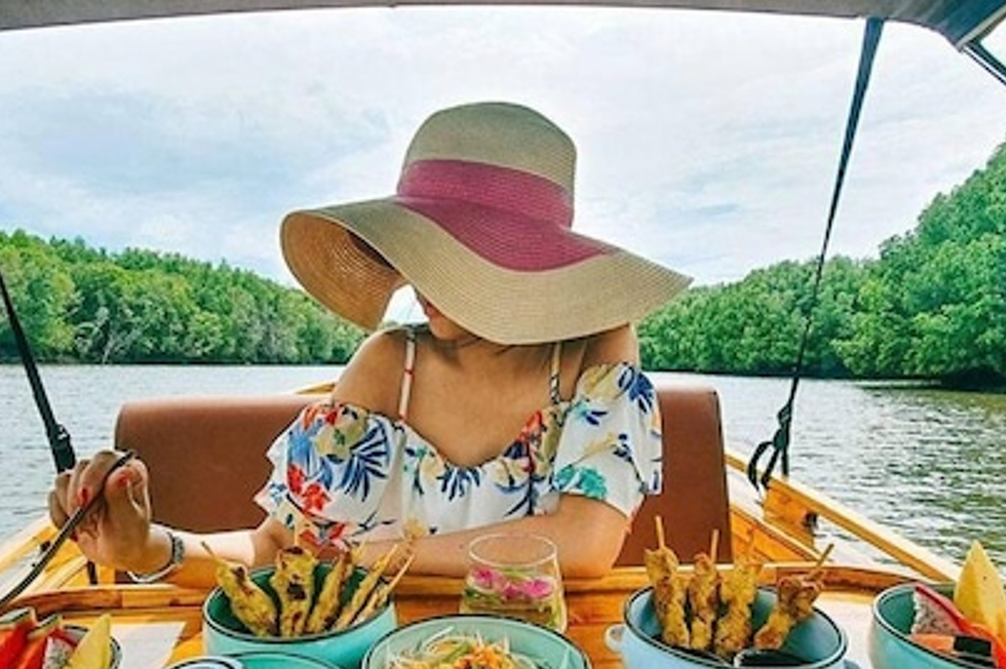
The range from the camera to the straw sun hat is eighty-eight centimetres.
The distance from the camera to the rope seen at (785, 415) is one hundred forty-eight centimetres.
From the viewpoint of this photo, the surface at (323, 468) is one hundred centimetres away.
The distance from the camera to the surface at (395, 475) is one hundred centimetres.
